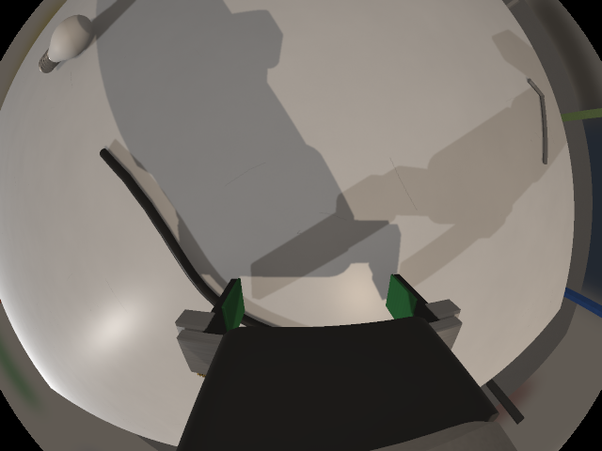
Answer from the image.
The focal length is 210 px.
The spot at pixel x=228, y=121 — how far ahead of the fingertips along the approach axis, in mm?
8 mm
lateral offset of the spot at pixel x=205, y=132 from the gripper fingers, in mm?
59 mm left
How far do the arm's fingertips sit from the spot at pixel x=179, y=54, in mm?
168 mm
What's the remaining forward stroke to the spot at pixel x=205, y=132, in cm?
0.8 cm
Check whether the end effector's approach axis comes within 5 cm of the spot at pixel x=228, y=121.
No
